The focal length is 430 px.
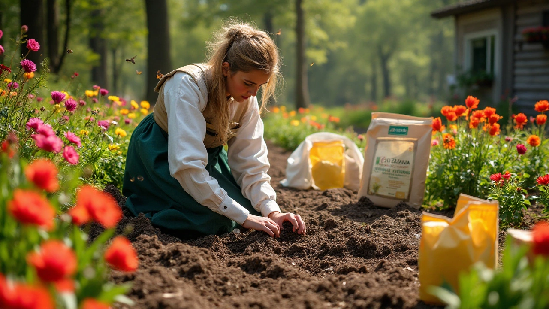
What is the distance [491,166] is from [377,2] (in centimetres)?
3007

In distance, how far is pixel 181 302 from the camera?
137 cm

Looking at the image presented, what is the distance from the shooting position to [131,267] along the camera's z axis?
1.05 meters

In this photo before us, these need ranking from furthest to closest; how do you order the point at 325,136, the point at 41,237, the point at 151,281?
the point at 325,136 → the point at 151,281 → the point at 41,237

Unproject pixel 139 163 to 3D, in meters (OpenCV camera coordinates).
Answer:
(-0.81, 0.05, 2.57)

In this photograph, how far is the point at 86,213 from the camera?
1.07 m

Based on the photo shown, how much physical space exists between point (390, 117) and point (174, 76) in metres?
1.83

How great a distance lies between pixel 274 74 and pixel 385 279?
1.27 m

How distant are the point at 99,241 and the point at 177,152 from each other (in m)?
1.02

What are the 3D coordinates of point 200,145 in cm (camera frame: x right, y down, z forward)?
(-38, -5, 223)

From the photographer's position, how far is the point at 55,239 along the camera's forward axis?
1.11 meters

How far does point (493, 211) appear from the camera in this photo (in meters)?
1.51

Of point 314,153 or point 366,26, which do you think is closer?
point 314,153

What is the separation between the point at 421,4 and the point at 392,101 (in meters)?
17.3

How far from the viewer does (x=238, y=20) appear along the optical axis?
8.54 ft

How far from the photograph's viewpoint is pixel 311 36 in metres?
17.9

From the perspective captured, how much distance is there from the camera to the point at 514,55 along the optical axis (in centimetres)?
901

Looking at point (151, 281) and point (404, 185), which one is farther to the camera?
point (404, 185)

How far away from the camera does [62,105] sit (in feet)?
10.5

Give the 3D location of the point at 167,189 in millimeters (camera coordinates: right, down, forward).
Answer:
(-601, 196, 2395)

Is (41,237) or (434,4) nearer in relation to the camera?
(41,237)

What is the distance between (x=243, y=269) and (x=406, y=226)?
118 centimetres

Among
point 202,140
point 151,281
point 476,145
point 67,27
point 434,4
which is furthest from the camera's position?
point 434,4
